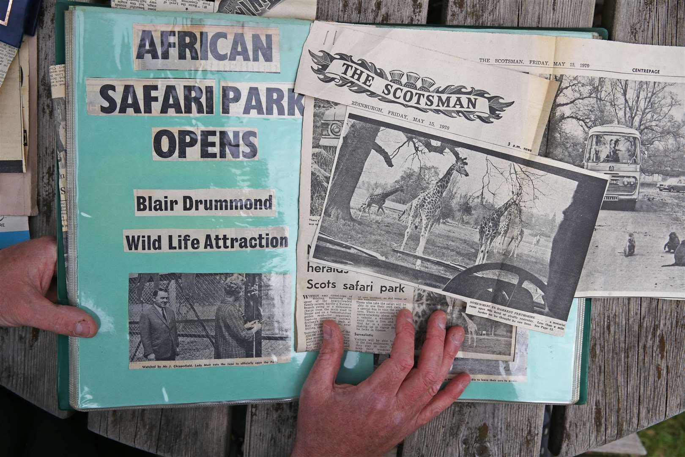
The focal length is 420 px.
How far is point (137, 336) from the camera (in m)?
0.333
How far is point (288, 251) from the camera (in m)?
0.335
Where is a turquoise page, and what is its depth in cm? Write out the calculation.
Location: (185, 270)
Edge pixels: (171, 12), (196, 401)
Size in the image = √((196 − 171)² + (401 − 12)²) = 390 px
Real size ≈ 30.5 cm
Distance from the camera = focal length × real size / size in the image = 420 × 30.5 / 390 = 32.8 cm
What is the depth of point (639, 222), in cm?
34.3
